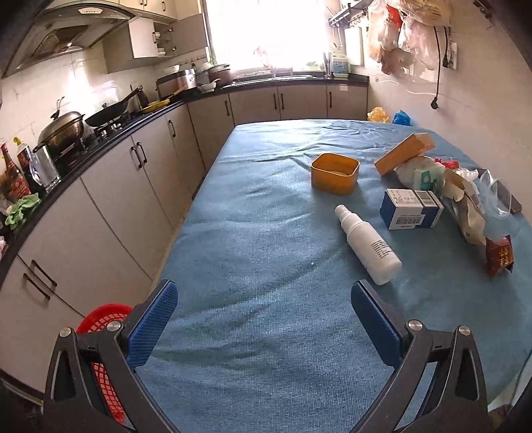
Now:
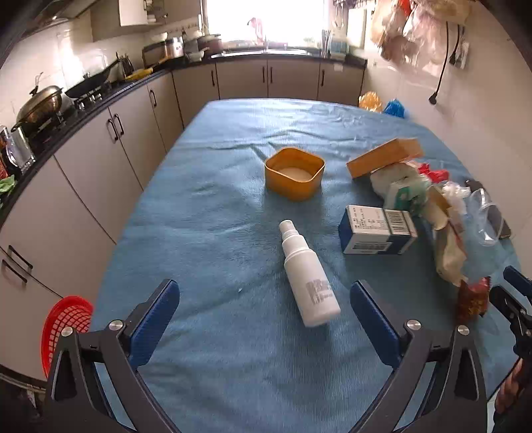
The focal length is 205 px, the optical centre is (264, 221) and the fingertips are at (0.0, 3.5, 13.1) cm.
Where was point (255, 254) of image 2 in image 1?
[318, 235]
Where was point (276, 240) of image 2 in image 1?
[333, 224]
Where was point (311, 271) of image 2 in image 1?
[372, 235]
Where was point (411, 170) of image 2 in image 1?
[428, 160]
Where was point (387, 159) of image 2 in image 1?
[407, 152]
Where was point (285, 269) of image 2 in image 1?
[348, 241]
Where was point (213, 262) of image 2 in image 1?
[282, 245]
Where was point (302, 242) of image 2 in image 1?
[358, 218]
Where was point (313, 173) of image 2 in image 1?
[351, 171]
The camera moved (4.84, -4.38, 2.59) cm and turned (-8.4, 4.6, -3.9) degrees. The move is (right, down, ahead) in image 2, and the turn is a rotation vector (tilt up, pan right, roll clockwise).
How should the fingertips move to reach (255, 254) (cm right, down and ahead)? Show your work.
In image 1: (318, 235)
Lens distortion: small
Corrected for the turn = (318, 235) rotated by (8.4, -4.6, 3.9) degrees = (301, 208)
Parallax in x = 301 - 255 = 46 px
Pixels from centre = 301 - 264 = 37 px
Depth = (focal length * move right - pixels from centre * move ahead) / parallax = (205 * 4.84 - 37 * 2.59) / 46 = (992.2 - 95.83) / 46 = 896.37 / 46 = 19.5 cm
Right of the camera = (x - centre x) * depth / focal length = (255 - 264) * 19.5 / 205 = -0.9 cm
Down from the camera = (y - centre y) * depth / focal length = (254 - 221) * 19.5 / 205 = 3.1 cm
Offset = (right, down, depth) - fingertips = (-0.9, 3.1, 19.5) - (0.0, 3.5, 13.1) = (-0.9, -0.4, 6.4) cm
Between the fingers? no
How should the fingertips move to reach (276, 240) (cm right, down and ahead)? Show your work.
In image 1: (333, 224)
Lens distortion: small
Corrected for the turn = (333, 224) rotated by (8.4, -4.6, 3.9) degrees = (316, 198)
Parallax in y = 198 - 240 = -42 px
Pixels from centre = 198 - 221 = -23 px
Depth = (focal length * move down - pixels from centre * move ahead) / parallax = (205 * (-4.38) - (-23) * 2.59) / (-42) = (-897.9 - (-59.57)) / (-42) = -838.33 / (-42) = 20.0 cm
Right of the camera = (x - centre x) * depth / focal length = (276 - 264) * 20.0 / 205 = 1.2 cm
Down from the camera = (y - centre y) * depth / focal length = (240 - 221) * 20.0 / 205 = 1.9 cm
Offset = (right, down, depth) - fingertips = (1.2, 1.9, 20.0) - (0.0, 3.5, 13.1) = (1.2, -1.6, 6.9) cm
Between the fingers? no
